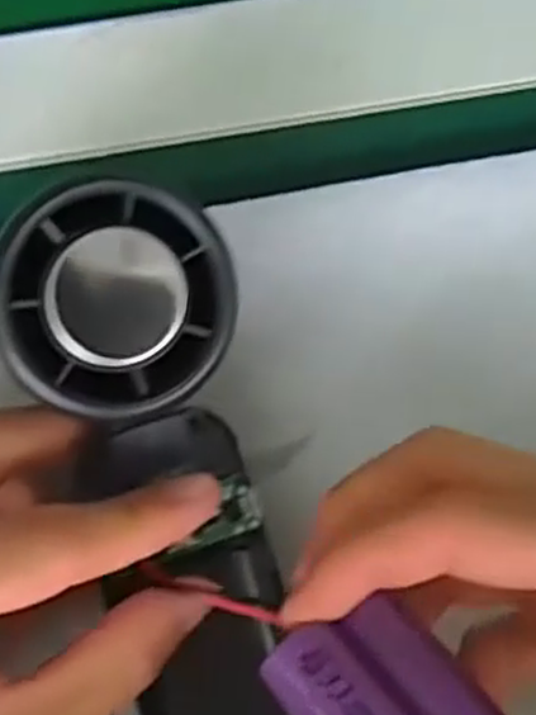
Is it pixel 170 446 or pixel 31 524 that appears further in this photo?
pixel 170 446

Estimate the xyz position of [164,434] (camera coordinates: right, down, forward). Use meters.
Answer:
(-0.025, 0.019, 0.237)

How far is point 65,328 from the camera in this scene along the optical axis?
0.21m

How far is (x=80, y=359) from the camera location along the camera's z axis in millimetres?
210

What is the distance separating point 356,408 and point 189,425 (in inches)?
2.09

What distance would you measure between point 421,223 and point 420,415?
53mm

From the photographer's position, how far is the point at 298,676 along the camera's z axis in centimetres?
19.9

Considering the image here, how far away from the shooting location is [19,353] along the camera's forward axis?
20.8cm

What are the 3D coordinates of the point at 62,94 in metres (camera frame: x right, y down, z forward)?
(-0.061, -0.078, 0.283)

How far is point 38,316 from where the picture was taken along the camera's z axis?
0.681 ft

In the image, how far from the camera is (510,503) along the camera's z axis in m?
0.20

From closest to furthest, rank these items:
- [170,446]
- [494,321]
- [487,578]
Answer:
[487,578], [170,446], [494,321]

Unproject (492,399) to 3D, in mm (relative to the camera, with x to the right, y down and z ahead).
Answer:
(60, 11, 269)

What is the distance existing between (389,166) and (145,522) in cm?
12.6

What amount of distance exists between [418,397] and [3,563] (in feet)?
0.40

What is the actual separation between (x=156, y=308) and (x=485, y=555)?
8.5cm

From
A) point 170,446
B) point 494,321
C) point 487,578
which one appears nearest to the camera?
point 487,578

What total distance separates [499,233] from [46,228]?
130 millimetres

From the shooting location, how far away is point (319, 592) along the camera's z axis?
0.21 m

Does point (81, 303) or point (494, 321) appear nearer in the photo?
point (81, 303)

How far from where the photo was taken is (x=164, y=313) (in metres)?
0.21

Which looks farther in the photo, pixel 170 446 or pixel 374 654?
pixel 170 446

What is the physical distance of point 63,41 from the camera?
285mm
